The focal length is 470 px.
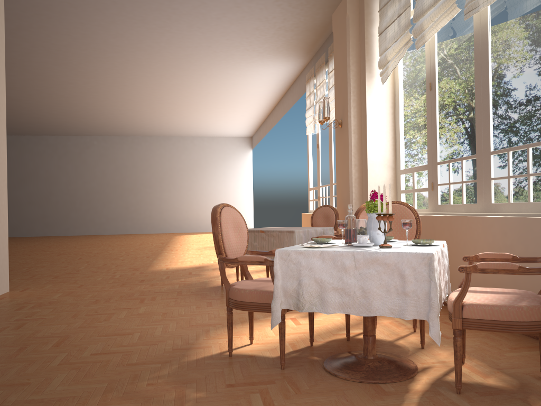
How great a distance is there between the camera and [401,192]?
17.6 feet

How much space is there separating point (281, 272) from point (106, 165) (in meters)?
18.0

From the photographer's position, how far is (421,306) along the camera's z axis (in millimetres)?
2114

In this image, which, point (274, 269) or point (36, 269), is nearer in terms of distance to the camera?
point (274, 269)

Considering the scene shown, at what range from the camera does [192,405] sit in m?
2.13

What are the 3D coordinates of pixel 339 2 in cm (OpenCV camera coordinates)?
(105, -312, 711)

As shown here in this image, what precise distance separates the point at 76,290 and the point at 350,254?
4135 millimetres

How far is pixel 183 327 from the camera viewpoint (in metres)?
3.57

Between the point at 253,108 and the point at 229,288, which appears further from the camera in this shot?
the point at 253,108

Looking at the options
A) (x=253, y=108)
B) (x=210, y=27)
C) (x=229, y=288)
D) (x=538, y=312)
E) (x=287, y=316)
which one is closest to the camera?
(x=538, y=312)

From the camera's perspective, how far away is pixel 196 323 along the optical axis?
367 cm

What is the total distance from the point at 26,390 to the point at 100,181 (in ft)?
58.0

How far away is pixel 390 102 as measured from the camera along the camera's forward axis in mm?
5507

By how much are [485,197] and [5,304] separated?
4.55 meters

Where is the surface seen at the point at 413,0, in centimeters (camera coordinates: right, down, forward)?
(153, -223, 502)

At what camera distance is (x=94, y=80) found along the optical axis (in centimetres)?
1103

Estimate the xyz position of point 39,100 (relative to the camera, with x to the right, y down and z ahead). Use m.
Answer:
(-6.31, -2.97, 12.81)

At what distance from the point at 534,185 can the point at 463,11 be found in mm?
1772

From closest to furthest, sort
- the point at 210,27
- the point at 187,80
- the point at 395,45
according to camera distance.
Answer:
the point at 395,45 < the point at 210,27 < the point at 187,80

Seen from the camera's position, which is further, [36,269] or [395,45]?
[36,269]

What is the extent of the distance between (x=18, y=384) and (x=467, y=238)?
3298 mm

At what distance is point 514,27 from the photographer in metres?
3.45

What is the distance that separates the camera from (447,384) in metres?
2.33
